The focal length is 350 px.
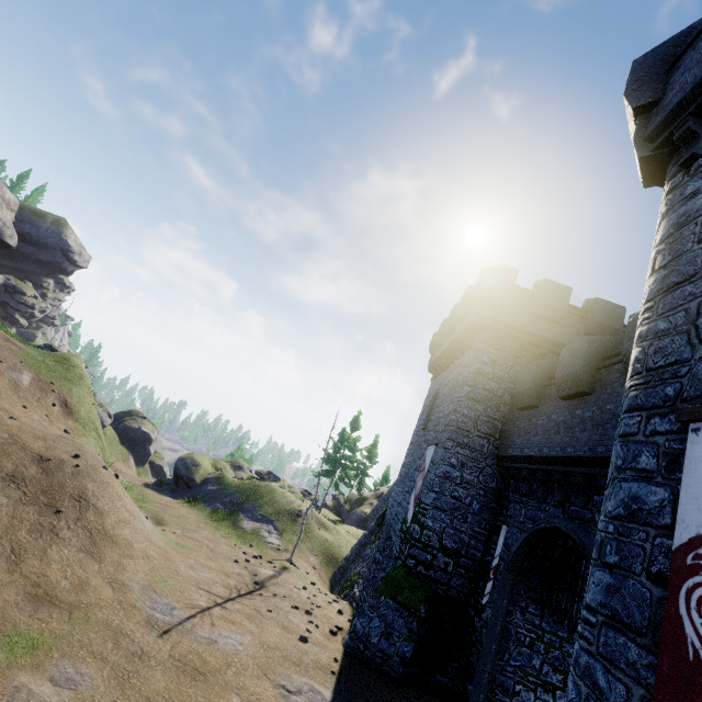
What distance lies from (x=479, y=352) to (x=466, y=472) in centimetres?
550

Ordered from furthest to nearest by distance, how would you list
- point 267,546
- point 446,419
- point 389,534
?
point 267,546, point 389,534, point 446,419

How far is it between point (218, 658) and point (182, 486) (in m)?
23.0

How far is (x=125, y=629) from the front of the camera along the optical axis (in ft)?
29.7

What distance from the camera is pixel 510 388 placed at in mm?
16172

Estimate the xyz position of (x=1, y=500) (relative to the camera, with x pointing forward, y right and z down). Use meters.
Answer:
(10.41, -10.37, 4.44)

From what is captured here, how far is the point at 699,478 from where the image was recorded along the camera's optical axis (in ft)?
13.0

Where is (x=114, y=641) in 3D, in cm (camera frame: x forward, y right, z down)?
(851, -573, 703)

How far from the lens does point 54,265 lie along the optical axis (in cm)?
7062

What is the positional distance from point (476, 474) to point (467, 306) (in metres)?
8.84

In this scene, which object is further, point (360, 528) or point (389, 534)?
point (360, 528)

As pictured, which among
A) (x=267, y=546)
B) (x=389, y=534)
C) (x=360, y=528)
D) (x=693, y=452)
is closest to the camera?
(x=693, y=452)

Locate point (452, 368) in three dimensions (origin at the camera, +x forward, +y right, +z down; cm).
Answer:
(2041, 590, 99)

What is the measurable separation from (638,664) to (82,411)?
24876mm

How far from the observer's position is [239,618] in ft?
39.1

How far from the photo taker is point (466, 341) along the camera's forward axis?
1878 centimetres

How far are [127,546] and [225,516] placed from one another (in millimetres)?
11897

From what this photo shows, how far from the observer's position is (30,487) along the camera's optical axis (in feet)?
37.4

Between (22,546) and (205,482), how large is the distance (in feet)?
68.5

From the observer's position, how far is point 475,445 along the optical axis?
50.6 ft

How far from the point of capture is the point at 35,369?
20047 mm

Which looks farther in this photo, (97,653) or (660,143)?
(97,653)

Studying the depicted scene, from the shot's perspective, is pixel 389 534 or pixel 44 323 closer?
pixel 389 534
